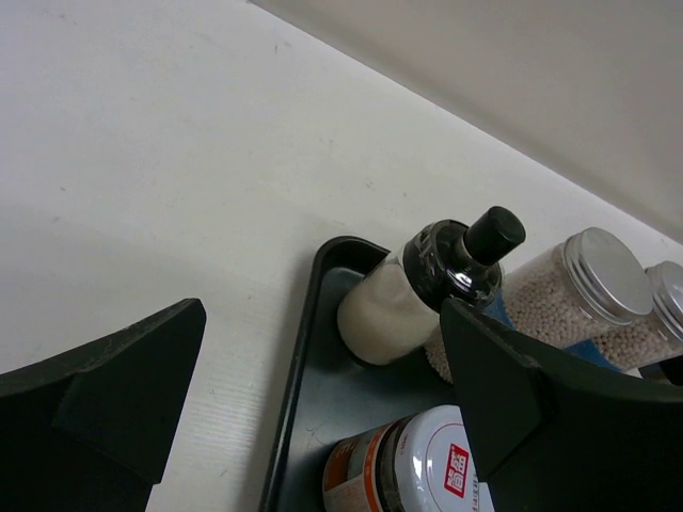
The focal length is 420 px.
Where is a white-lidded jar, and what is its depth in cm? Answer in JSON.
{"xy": [582, 290], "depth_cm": 22.8}
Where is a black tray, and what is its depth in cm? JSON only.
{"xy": [337, 397], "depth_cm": 28.4}
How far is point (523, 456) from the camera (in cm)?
8.5
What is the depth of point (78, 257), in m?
0.252
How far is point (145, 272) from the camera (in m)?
0.267
